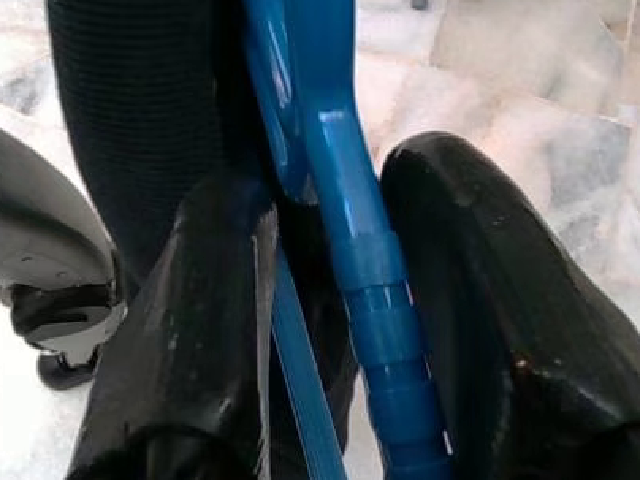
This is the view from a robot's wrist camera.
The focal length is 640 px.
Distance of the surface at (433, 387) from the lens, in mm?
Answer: Its depth is about 76 mm.
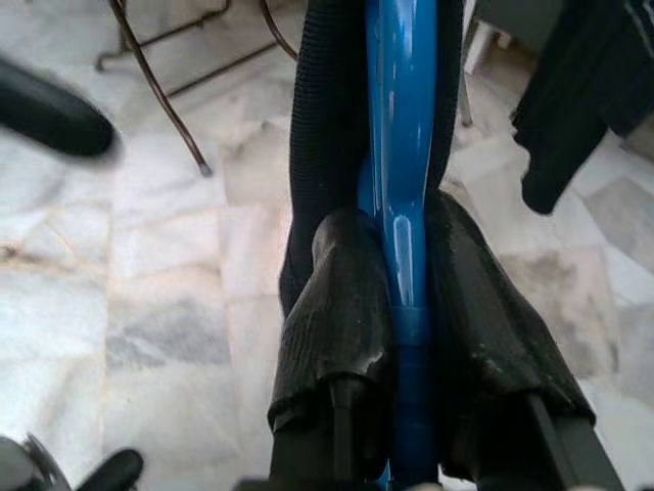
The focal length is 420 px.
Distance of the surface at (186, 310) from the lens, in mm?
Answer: Its depth is about 877 mm.
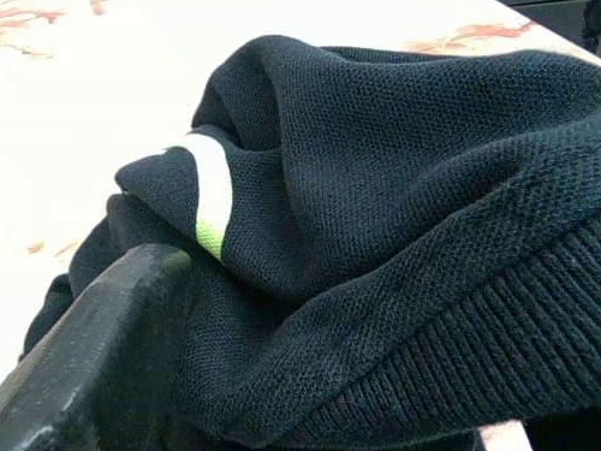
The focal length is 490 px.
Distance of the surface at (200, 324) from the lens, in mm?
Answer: Its depth is about 92 mm.
